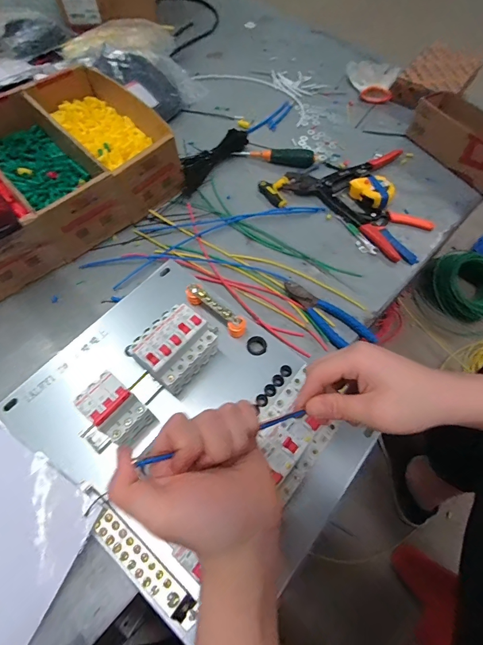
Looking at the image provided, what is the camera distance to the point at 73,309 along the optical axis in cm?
57.6

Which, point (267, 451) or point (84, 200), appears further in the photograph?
point (84, 200)

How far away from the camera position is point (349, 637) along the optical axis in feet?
2.470

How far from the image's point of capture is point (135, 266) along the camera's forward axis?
0.611 m

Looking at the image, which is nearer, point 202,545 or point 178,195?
point 202,545

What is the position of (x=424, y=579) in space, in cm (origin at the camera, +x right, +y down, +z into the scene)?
(35.5, 49.5, 71.8)

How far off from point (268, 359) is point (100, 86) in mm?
640

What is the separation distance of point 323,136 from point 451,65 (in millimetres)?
417

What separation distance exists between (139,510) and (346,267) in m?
0.499

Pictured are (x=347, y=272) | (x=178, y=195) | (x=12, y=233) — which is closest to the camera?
(x=12, y=233)

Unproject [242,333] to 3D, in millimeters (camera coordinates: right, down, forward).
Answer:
(2, 15, 534)

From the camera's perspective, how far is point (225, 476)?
0.909ft

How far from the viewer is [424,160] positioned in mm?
774

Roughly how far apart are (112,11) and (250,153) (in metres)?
0.660

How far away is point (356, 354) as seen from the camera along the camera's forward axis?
32.6 cm

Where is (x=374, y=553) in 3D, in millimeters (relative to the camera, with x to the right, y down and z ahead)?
(287, 493, 796)

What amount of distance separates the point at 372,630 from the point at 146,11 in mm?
1609

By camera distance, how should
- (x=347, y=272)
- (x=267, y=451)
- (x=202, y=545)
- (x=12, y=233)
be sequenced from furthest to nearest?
(x=347, y=272)
(x=12, y=233)
(x=267, y=451)
(x=202, y=545)

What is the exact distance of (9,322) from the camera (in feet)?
1.846

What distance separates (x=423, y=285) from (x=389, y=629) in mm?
853

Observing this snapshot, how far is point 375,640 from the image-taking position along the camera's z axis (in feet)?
2.443

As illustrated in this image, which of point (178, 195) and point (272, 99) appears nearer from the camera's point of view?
point (178, 195)

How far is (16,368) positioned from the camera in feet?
1.738
